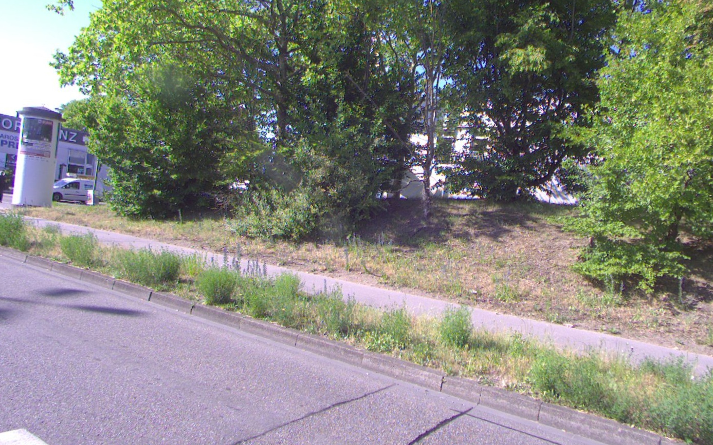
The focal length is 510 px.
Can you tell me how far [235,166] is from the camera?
633 inches

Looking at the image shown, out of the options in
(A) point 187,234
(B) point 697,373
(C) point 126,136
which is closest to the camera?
(B) point 697,373

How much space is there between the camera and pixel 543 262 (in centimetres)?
1107

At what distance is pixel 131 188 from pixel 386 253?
31.0 ft

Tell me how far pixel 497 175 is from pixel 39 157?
734 inches

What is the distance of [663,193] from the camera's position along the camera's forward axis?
27.9ft

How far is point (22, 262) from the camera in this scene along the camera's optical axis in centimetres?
1042

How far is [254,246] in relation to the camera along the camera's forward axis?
46.4 feet

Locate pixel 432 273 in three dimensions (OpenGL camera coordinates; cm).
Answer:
(171, -111, -1125)

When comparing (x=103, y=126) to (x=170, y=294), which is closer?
(x=170, y=294)

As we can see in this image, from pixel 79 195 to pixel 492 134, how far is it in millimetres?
35198

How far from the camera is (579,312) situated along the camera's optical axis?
8.79 meters

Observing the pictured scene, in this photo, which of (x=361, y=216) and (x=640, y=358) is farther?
(x=361, y=216)

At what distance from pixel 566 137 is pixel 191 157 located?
462 inches

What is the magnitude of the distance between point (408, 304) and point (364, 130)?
8.69m

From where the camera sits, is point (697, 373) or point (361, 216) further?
point (361, 216)

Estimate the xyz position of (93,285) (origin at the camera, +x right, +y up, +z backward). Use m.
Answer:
(-4.45, -1.04, -8.96)

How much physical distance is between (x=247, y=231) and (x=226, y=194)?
406 centimetres

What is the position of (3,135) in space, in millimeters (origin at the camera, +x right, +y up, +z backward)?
(-32861, 7857, -50163)

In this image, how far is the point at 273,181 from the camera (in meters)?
15.6

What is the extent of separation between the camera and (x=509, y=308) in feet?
30.1

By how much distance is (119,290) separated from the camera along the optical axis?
8.55 metres

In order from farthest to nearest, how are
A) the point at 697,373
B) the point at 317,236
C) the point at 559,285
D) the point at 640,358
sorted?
the point at 317,236 > the point at 559,285 > the point at 640,358 > the point at 697,373
